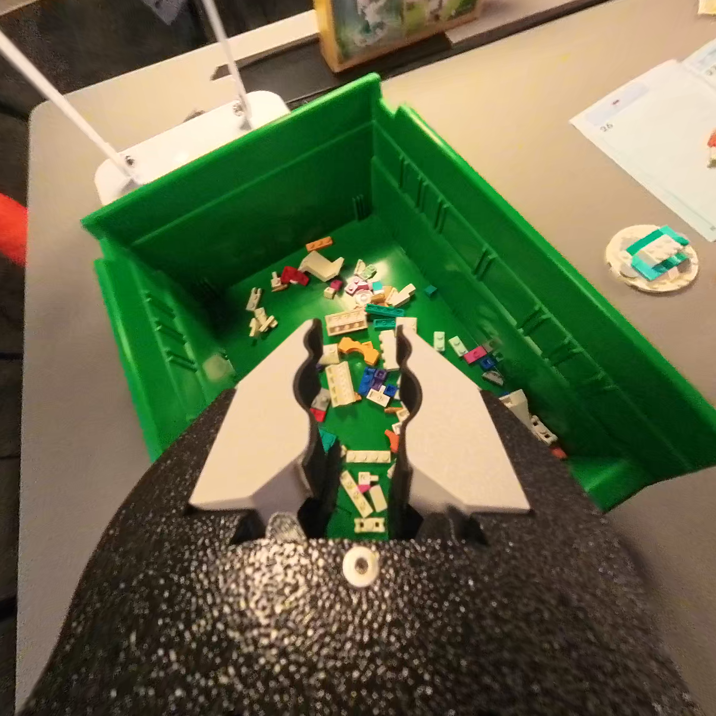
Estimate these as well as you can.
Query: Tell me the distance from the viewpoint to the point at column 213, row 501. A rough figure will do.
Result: around 6 centimeters
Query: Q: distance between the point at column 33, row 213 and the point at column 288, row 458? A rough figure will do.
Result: around 47 centimeters
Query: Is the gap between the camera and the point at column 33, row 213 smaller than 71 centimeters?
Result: yes
